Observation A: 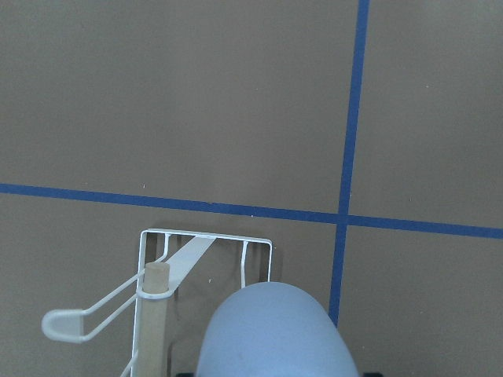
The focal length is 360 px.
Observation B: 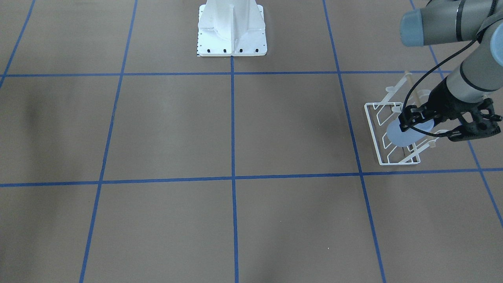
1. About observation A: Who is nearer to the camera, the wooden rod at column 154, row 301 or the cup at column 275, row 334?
The cup.
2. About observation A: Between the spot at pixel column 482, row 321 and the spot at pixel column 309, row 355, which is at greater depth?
The spot at pixel column 482, row 321.
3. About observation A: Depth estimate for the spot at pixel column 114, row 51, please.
37.1 cm.
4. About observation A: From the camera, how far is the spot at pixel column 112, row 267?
38.2 cm.
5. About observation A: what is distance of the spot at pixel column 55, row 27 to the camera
37.5 cm.
